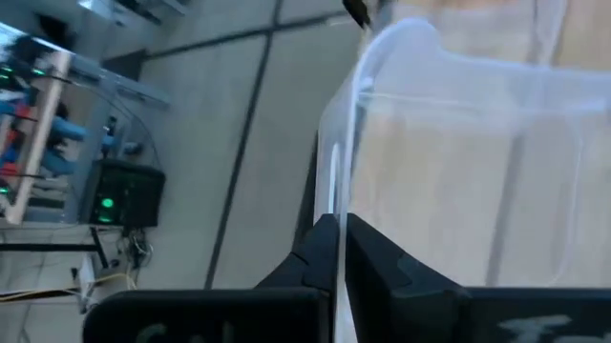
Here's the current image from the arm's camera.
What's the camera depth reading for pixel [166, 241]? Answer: About 2.44 m.
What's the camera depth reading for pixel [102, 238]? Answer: About 2.93 m.
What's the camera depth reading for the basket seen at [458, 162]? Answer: About 0.38 m.
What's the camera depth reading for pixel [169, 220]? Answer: About 2.47 m.
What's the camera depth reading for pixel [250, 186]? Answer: About 1.96 m.
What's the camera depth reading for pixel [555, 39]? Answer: About 0.38 m.
